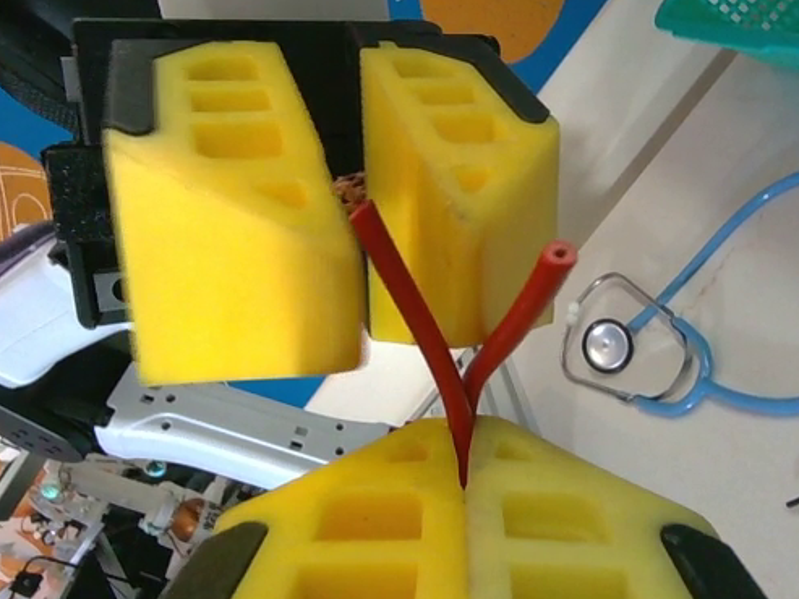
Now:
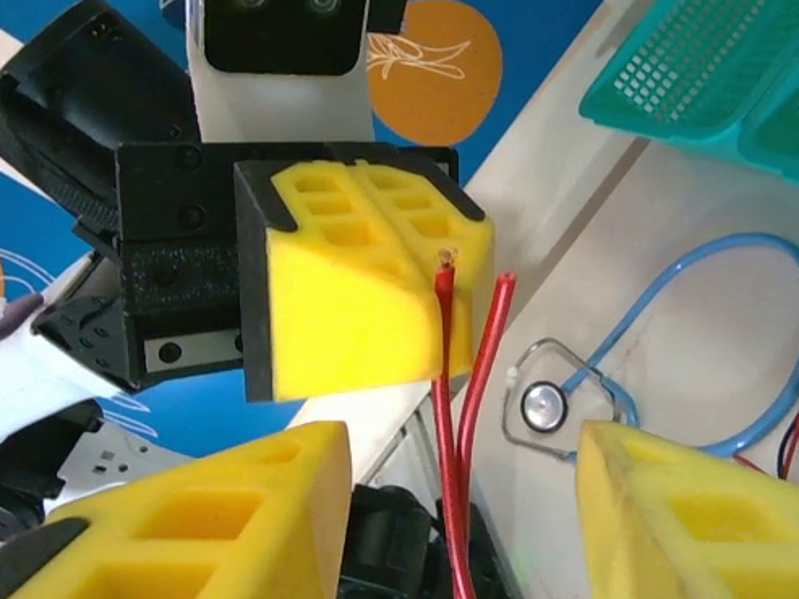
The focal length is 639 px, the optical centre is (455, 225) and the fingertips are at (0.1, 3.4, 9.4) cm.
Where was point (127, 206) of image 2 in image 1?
[87, 103]
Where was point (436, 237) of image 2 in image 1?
[466, 142]
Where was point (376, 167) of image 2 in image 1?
[408, 51]
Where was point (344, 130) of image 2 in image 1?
[351, 5]
